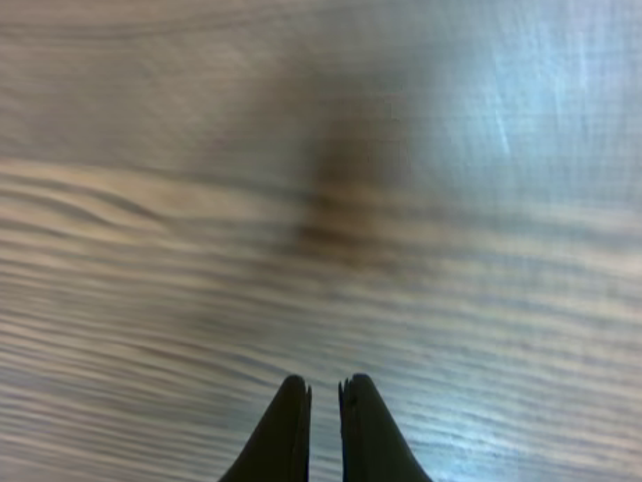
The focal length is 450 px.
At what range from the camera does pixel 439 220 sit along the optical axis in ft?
0.40

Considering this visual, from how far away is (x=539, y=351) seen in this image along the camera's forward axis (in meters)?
0.12

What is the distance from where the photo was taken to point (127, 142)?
133 mm

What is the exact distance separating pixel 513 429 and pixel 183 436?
103 mm

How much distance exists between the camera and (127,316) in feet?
0.47

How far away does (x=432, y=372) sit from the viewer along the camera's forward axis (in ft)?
0.43

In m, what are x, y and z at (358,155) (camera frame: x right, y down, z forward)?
(0.010, -0.023, 0.123)

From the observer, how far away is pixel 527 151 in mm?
116

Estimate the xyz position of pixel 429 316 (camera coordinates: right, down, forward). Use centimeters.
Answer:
(3.1, 2.1, 12.8)

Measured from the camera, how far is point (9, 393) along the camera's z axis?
0.516 feet

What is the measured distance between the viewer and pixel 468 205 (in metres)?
0.12

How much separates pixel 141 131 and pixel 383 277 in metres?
0.08

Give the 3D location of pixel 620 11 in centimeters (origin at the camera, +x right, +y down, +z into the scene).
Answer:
(7.2, -5.5, 10.7)

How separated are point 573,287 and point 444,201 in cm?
4.1

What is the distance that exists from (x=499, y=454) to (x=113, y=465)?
0.416ft

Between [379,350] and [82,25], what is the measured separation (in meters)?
0.13

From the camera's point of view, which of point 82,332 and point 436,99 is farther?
point 82,332

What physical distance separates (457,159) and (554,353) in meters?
0.06

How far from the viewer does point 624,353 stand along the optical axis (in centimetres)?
12.1

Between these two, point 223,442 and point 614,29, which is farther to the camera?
point 223,442

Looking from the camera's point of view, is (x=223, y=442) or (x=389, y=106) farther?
(x=223, y=442)
